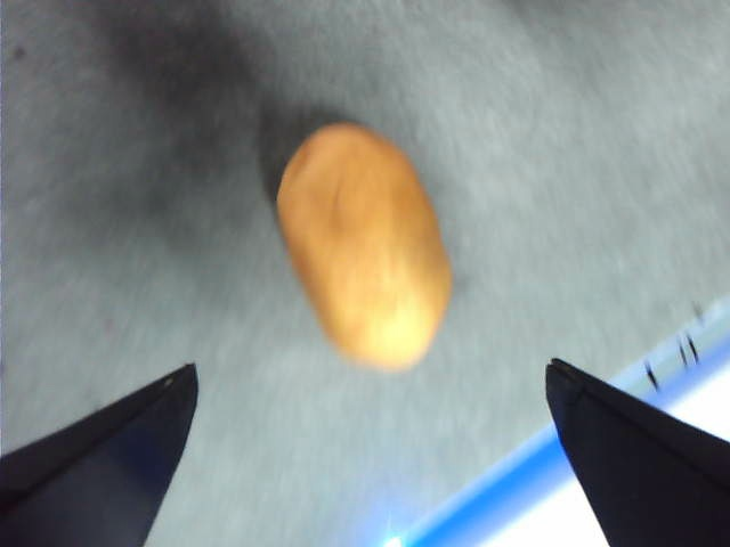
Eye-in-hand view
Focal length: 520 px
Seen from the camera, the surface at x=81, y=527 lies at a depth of eighty-seven millimetres.
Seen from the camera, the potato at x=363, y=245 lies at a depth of one hundred seventy-five millimetres.
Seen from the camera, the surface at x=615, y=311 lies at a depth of two hundred fifty-five millimetres.
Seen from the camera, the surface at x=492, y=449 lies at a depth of two hundred forty-two millimetres.
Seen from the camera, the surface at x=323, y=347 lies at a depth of two hundred twenty-seven millimetres.
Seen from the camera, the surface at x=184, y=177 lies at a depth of two hundred seventeen millimetres.
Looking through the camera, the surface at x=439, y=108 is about two hundred thirty-nine millimetres away.
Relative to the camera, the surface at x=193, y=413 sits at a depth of one hundred twenty-seven millimetres.
